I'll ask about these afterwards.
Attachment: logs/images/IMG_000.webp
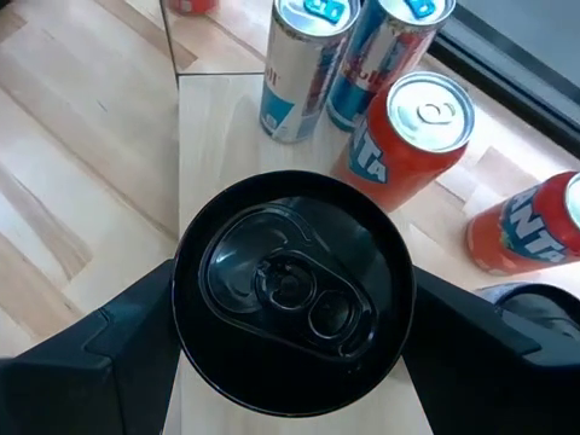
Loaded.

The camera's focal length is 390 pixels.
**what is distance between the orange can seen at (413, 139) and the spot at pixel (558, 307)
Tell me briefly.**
0.109 m

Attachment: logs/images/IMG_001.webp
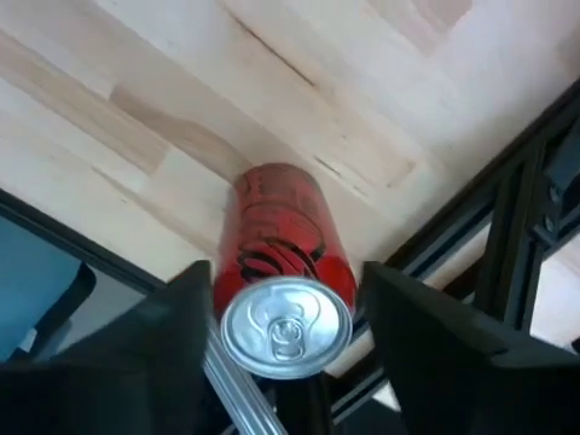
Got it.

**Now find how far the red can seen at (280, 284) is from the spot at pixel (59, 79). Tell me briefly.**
Looks like 0.188 m.

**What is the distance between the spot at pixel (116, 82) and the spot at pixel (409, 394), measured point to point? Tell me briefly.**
Somewhere around 0.227 m.

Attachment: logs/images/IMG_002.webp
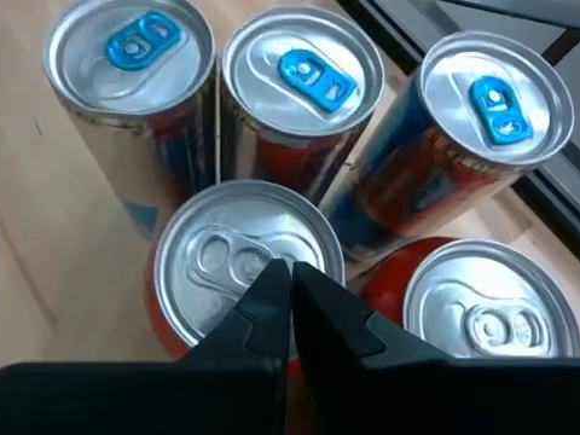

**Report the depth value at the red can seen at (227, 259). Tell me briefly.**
0.111 m.

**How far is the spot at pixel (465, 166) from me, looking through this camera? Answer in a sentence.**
I'd say 0.132 m.

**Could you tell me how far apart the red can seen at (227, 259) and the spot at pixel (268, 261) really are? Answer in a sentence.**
My estimate is 0.012 m.

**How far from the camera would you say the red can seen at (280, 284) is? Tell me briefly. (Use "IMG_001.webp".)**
Roughly 0.153 m from the viewpoint.

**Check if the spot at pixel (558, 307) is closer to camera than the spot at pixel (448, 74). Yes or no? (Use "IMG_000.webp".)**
yes

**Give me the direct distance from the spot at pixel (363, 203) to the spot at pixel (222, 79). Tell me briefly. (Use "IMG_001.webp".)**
Best guess: 0.126 m.

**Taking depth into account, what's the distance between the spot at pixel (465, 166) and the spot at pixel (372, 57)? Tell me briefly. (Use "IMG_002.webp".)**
Roughly 0.047 m.

